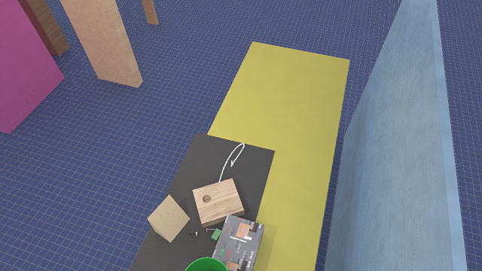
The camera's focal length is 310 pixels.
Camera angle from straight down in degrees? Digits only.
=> 37
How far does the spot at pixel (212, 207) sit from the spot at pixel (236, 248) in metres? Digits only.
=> 0.180
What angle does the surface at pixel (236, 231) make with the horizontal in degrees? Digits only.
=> 0
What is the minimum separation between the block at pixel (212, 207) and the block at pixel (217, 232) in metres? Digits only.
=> 0.022
